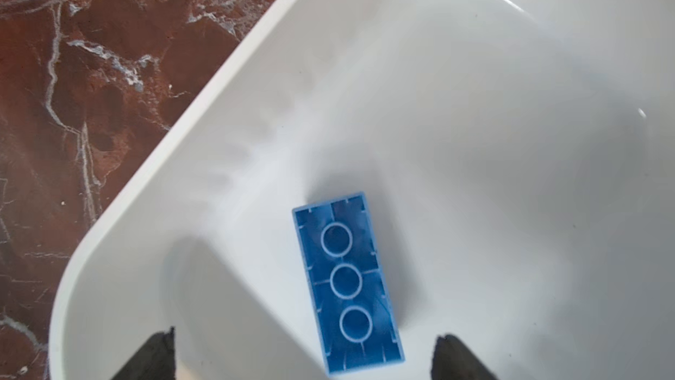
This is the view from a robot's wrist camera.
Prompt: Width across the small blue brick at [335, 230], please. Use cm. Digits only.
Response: 3.1

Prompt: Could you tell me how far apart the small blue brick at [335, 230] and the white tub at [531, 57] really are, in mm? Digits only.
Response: 117

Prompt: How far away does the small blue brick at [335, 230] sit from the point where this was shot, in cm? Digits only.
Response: 15.5

